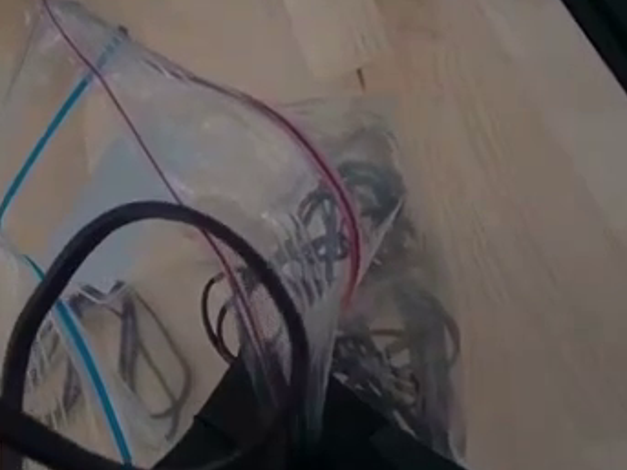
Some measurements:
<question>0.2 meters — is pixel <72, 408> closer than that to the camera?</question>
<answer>No</answer>
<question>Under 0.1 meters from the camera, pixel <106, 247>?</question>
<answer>No</answer>
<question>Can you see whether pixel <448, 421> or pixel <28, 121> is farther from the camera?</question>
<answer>Looks like pixel <28, 121>.</answer>
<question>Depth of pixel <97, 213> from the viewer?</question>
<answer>Maybe 0.285 meters.</answer>
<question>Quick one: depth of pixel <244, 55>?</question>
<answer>Pixel <244, 55> sits about 0.320 meters away.</answer>
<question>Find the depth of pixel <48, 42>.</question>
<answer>Maybe 0.361 meters.</answer>
